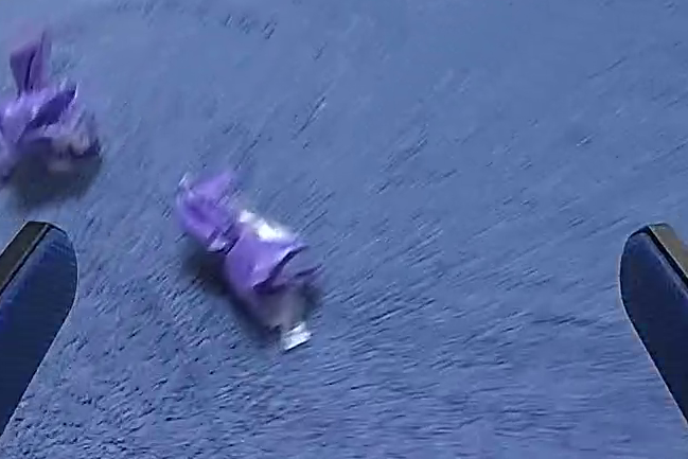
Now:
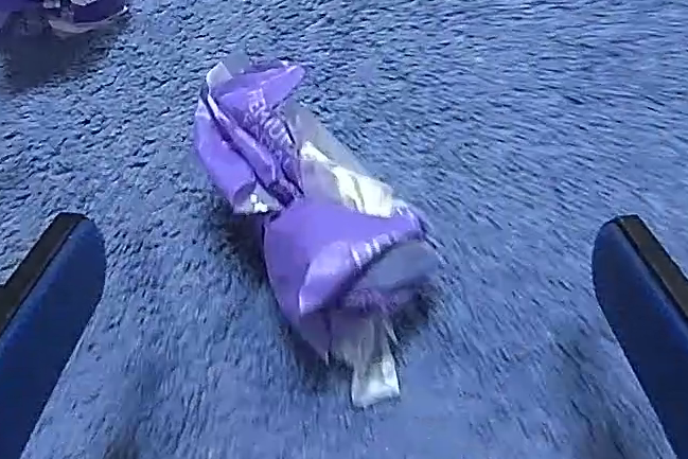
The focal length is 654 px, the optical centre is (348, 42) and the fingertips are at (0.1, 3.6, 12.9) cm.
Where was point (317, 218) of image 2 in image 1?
[253, 244]
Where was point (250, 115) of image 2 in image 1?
[210, 198]
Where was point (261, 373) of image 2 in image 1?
[230, 342]
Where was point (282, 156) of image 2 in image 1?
[230, 218]
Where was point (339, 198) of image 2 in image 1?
[263, 236]
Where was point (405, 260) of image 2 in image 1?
[303, 260]
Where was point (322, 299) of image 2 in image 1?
[261, 281]
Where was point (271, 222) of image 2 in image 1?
[227, 253]
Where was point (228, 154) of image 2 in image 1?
[199, 220]
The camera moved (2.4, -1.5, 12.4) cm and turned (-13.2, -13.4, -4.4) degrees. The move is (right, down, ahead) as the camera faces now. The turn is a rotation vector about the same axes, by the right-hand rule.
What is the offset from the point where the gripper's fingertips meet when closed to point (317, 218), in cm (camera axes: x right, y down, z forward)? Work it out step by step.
In image 1: (253, 244)
Lens distortion: too large to triangulate
Estimated depth ≈ 12.3 cm
Right of the camera = (x - centre x) * depth / focal length = (317 - 348) * 12.3 / 654 = -0.6 cm
Down from the camera = (y - centre y) * depth / focal length = (218 - 42) * 12.3 / 654 = 3.3 cm
Offset = (right, down, depth) - fingertips = (-0.6, 3.3, 12.3) - (0.1, 3.6, 12.9) = (-0.7, -0.3, -0.6) cm
Would closing now pinch that exact spot? yes
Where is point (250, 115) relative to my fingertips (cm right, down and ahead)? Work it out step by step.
In image 1: (210, 198)
Lens distortion: too large to triangulate
Estimated depth ≈ 14.0 cm
Right of the camera = (x - centre x) * depth / focal length = (250 - 348) * 14.0 / 654 = -2.1 cm
Down from the camera = (y - centre y) * depth / focal length = (115 - 42) * 14.0 / 654 = 1.6 cm
Offset = (right, down, depth) - fingertips = (-2.1, 1.6, 14.0) - (0.1, 3.6, 12.9) = (-2.2, -2.0, 1.1) cm
Would closing now pinch that exact spot? no
